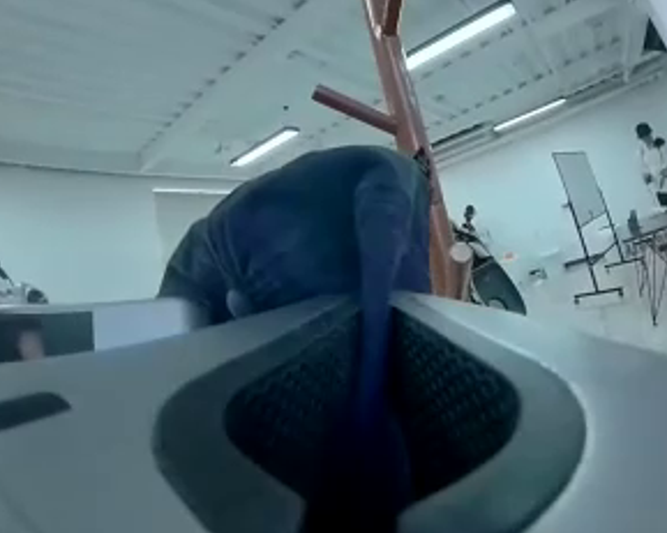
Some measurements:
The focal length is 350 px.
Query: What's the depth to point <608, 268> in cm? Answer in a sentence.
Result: The picture puts point <608, 268> at a depth of 481 centimetres.
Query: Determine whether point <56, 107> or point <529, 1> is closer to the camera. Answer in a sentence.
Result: Between point <56, 107> and point <529, 1>, the one closer to the camera is point <529, 1>.
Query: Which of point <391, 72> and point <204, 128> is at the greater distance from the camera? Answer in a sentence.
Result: Of point <391, 72> and point <204, 128>, the one farther from the camera is point <204, 128>.
